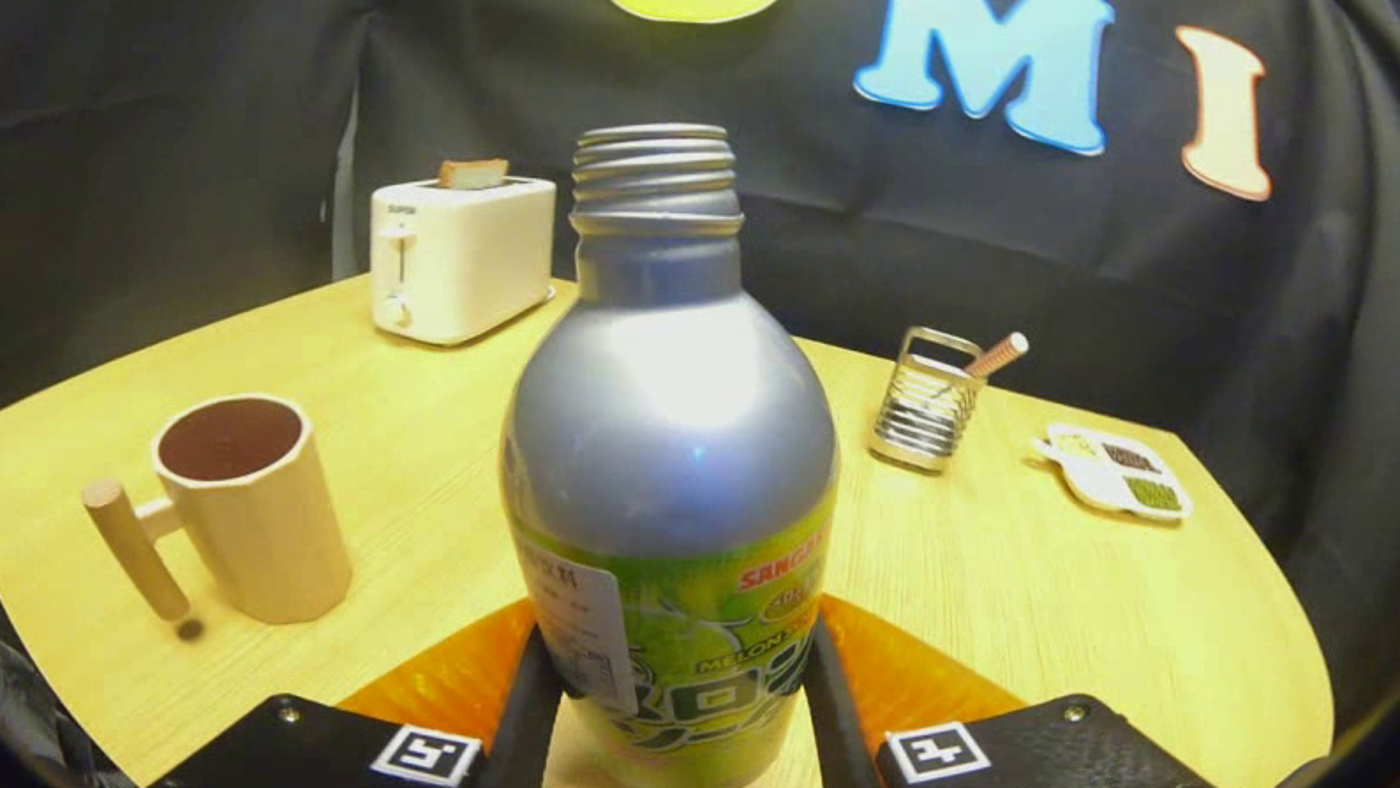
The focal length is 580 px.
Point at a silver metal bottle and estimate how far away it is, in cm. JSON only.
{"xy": [672, 457], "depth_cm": 7.9}
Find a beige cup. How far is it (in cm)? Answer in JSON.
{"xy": [233, 448], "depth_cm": 23.5}
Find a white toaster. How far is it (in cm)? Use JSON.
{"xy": [461, 240], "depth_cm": 51.1}
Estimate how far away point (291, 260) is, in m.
0.90
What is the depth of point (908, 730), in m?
0.07
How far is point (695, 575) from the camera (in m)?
0.08
